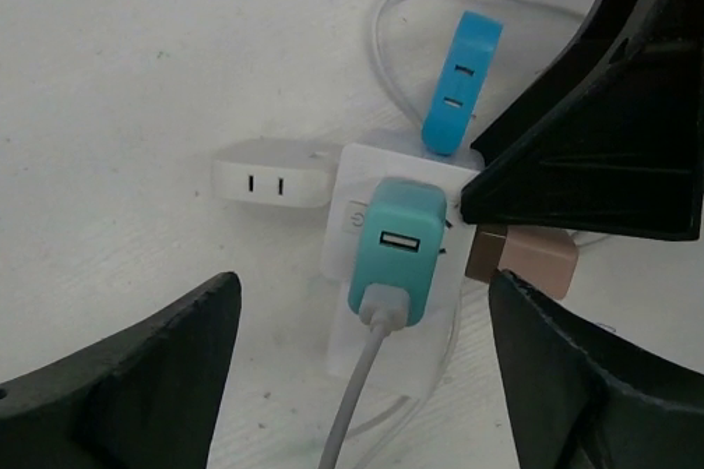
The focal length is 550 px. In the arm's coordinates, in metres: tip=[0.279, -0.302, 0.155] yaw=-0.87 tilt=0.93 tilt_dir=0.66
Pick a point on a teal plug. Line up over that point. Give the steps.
Teal plug: at (398, 249)
Where the gripper would land: (365, 274)
Gap right in the picture ~ 0.010 m
Gap up in the picture ~ 0.007 m
Picture right, in the arm's axes = (cos(yaw), sin(yaw)) = (cos(-0.87), sin(-0.87)) = (0.645, -0.764)
Picture up, in the arm's axes = (-sin(yaw), cos(yaw)) = (0.764, 0.645)
Move = gap right * picture right + gap up * picture up = 0.010 * (0.645, -0.764) + 0.007 * (0.764, 0.645) = (0.012, -0.003) m
Target = tip + move = (0.279, -0.302) + (0.012, -0.003) = (0.291, -0.305) m
Distance to move = sqrt(0.012**2 + (-0.003)**2) = 0.012 m
Lined up before moving (within 0.02 m)? 0.012 < 0.02, so yes
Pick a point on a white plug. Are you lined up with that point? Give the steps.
White plug: at (271, 173)
Where the gripper would land: (365, 274)
Gap right in the picture ~ -0.038 m
Gap up in the picture ~ 0.037 m
Picture right, in the arm's axes = (cos(yaw), sin(yaw)) = (cos(-0.87), sin(-0.87)) = (0.645, -0.764)
Picture up, in the arm's axes = (-sin(yaw), cos(yaw)) = (0.764, 0.645)
Move = gap right * picture right + gap up * picture up = -0.038 * (0.645, -0.764) + 0.037 * (0.764, 0.645) = (0.004, 0.053) m
Target = tip + move = (0.279, -0.302) + (0.004, 0.053) = (0.283, -0.249) m
Distance to move = sqrt(0.004**2 + 0.053**2) = 0.053 m
Lined up (within 0.02 m)? 0.053 >= 0.02, so no
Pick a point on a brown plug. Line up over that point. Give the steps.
Brown plug: at (525, 261)
Where the gripper would land: (365, 274)
Gap right in the picture ~ 0.067 m
Gap up in the picture ~ 0.001 m
Picture right, in the arm's axes = (cos(yaw), sin(yaw)) = (cos(-0.87), sin(-0.87)) = (0.645, -0.764)
Picture up, in the arm's axes = (-sin(yaw), cos(yaw)) = (0.764, 0.645)
Move = gap right * picture right + gap up * picture up = 0.067 * (0.645, -0.764) + 0.001 * (0.764, 0.645) = (0.044, -0.051) m
Target = tip + move = (0.279, -0.302) + (0.044, -0.051) = (0.323, -0.353) m
Distance to move = sqrt(0.044**2 + (-0.051)**2) = 0.067 m
Lined up before moving (within 0.02 m)? 0.067 >= 0.02, so no
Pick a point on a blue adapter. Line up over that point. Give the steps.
Blue adapter: at (460, 81)
Where the gripper would land: (365, 274)
Gap right in the picture ~ 0.035 m
Gap up in the picture ~ 0.070 m
Picture right, in the arm's axes = (cos(yaw), sin(yaw)) = (cos(-0.87), sin(-0.87)) = (0.645, -0.764)
Picture up, in the arm's axes = (-sin(yaw), cos(yaw)) = (0.764, 0.645)
Move = gap right * picture right + gap up * picture up = 0.035 * (0.645, -0.764) + 0.070 * (0.764, 0.645) = (0.076, 0.018) m
Target = tip + move = (0.279, -0.302) + (0.076, 0.018) = (0.355, -0.284) m
Distance to move = sqrt(0.076**2 + 0.018**2) = 0.078 m
Lined up before moving (within 0.02 m)? 0.078 >= 0.02, so no
